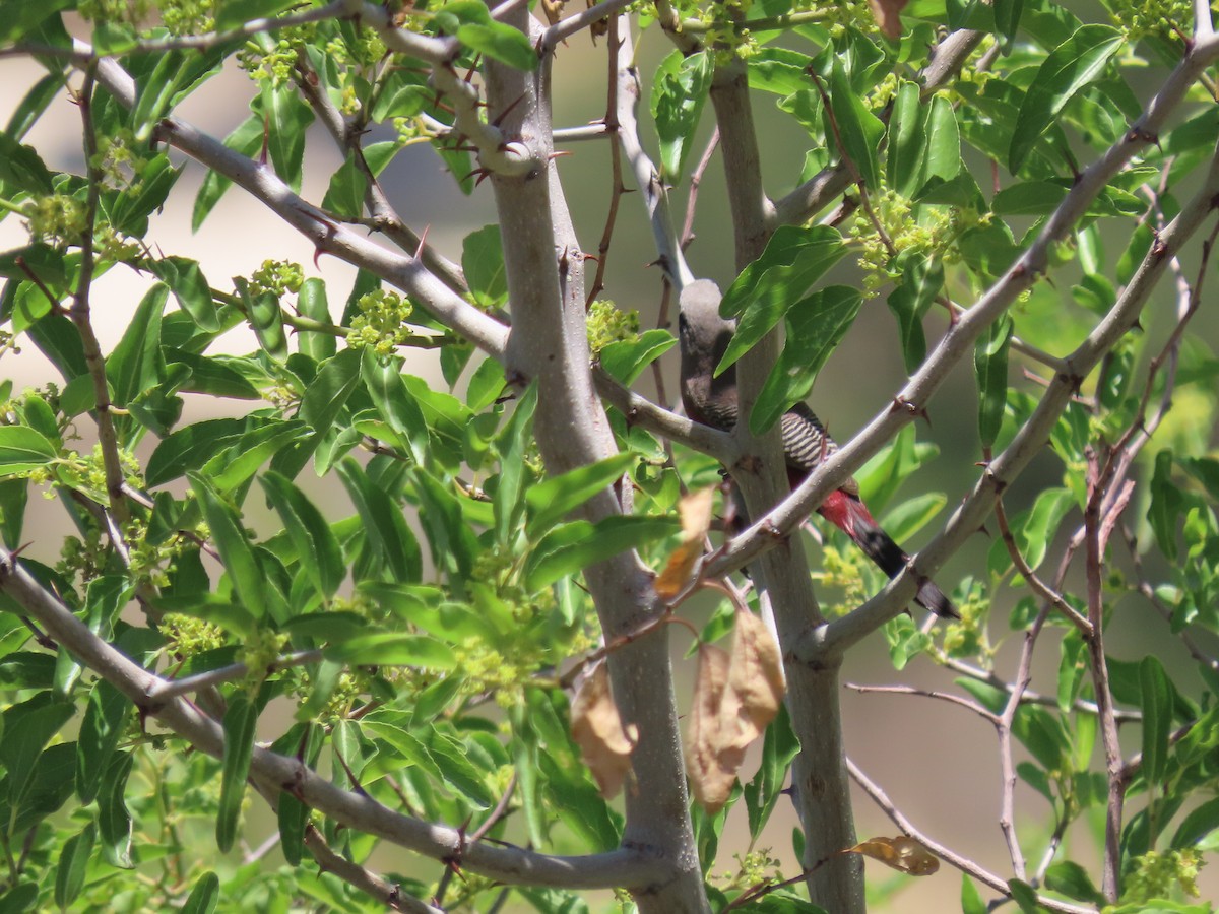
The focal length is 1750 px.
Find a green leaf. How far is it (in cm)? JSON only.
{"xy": [513, 464], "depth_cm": 48.2}
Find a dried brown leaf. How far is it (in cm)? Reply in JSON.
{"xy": [711, 733], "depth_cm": 47.3}
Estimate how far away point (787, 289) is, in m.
0.536
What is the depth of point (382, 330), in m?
0.539
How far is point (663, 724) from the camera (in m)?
0.542
